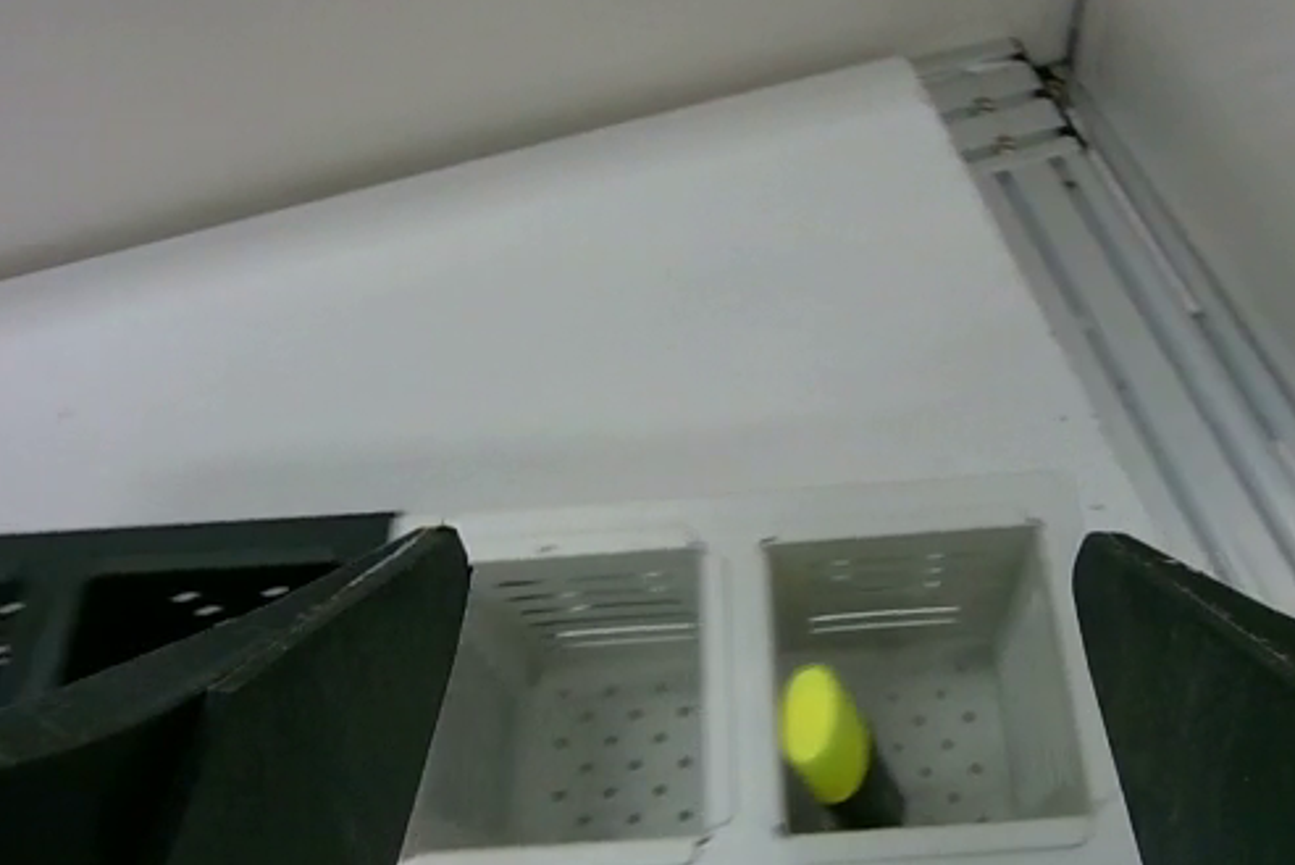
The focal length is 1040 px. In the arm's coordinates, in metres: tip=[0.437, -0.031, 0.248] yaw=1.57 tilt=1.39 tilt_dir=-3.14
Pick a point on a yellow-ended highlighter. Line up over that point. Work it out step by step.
Yellow-ended highlighter: at (834, 755)
Spot straight below the gripper: (788, 743)
Gap right in the image ≈ 0.010 m
Gap up in the image ≈ -0.005 m
Image right, in the arm's axes = (cos(yaw), sin(yaw)) = (cos(1.57), sin(1.57)) = (0.001, 1.000)
Image up, in the arm's axes = (-sin(yaw), cos(yaw)) = (-1.000, 0.001)
Move = gap right * image right + gap up * image up = 0.010 * (0.001, 1.000) + (-0.005) * (-1.000, 0.001) = (0.005, 0.010) m
New position = tip + move = (0.437, -0.031) + (0.005, 0.010) = (0.442, -0.021) m
Distance to move = sqrt(0.005^2 + 0.010^2) = 0.011 m
Already lined up (within 0.02 m)? 0.011 < 0.02, so yes
